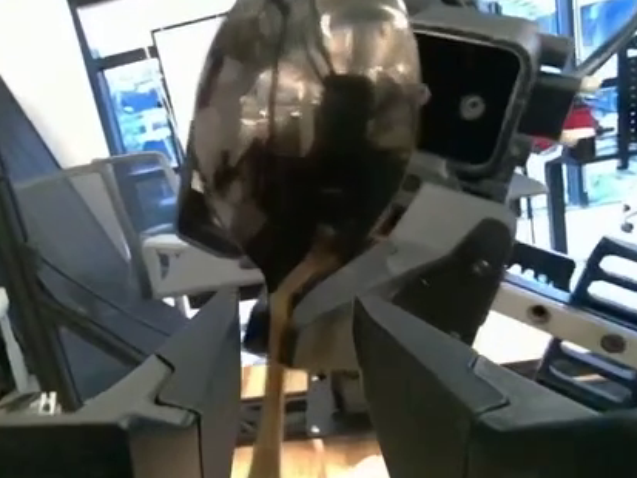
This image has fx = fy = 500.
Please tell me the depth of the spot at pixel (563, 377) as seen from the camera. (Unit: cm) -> 17.9 cm
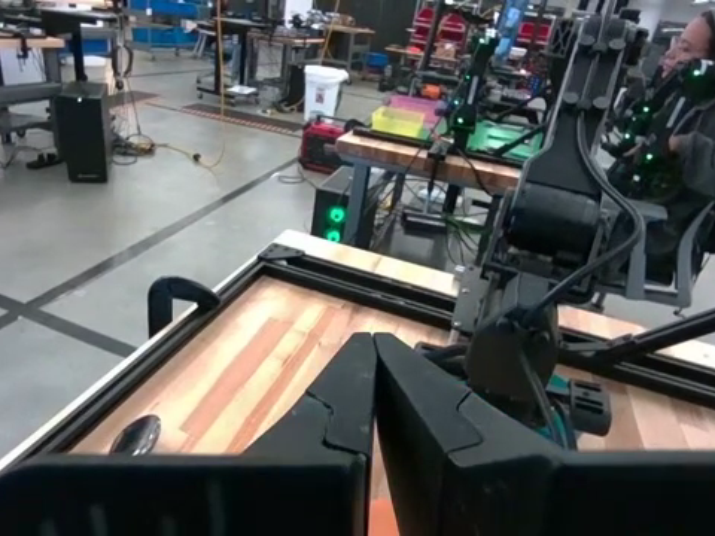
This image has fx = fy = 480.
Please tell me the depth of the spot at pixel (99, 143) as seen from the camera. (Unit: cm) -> 322.7 cm
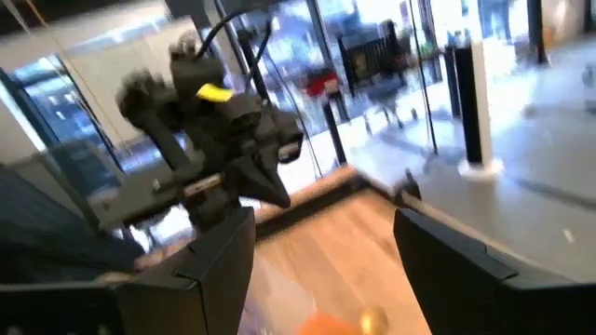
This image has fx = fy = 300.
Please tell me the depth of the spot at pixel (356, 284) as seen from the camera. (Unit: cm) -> 49.5 cm
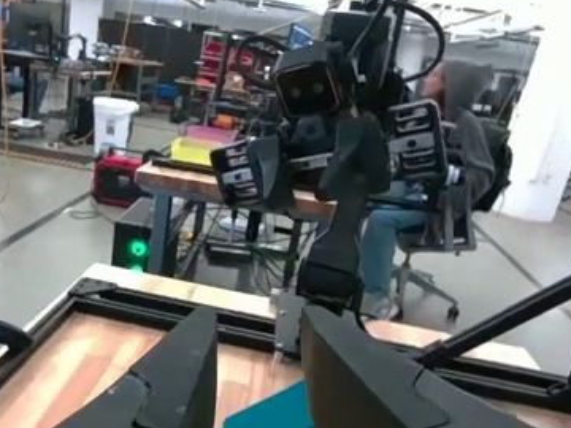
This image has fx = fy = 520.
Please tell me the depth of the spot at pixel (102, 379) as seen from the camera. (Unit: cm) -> 59.6 cm
